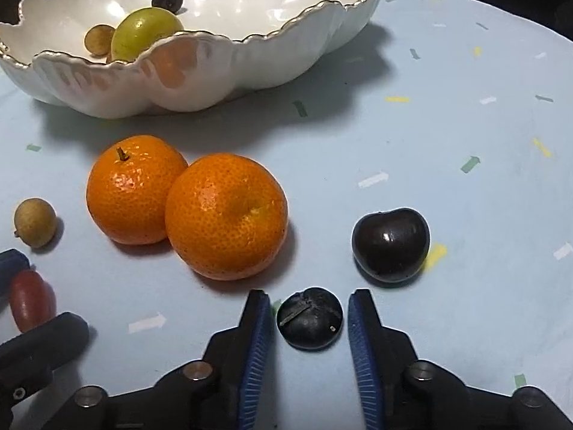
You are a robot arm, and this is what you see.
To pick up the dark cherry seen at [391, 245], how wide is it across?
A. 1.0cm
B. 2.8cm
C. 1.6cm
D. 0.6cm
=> B. 2.8cm
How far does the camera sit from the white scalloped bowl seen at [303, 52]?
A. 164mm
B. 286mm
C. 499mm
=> A. 164mm
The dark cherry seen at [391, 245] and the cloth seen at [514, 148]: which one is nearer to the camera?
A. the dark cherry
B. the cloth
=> A. the dark cherry
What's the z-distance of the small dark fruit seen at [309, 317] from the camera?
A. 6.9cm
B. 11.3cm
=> B. 11.3cm
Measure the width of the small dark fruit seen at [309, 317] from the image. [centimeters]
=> 2.1cm.
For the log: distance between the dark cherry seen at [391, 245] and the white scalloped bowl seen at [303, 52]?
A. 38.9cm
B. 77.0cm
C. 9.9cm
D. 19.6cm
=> C. 9.9cm
